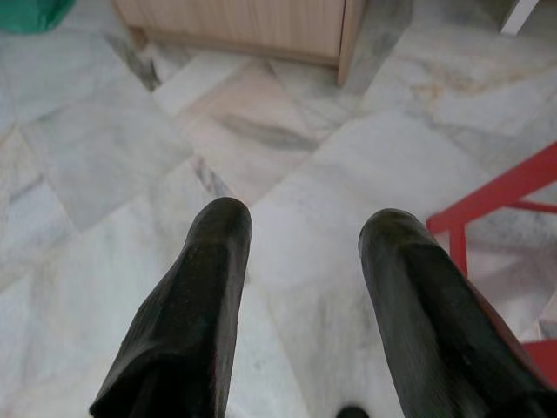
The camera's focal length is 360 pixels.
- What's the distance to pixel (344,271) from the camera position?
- About 0.720 m
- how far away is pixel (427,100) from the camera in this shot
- About 0.872 m
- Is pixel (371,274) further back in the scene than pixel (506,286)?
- Nope
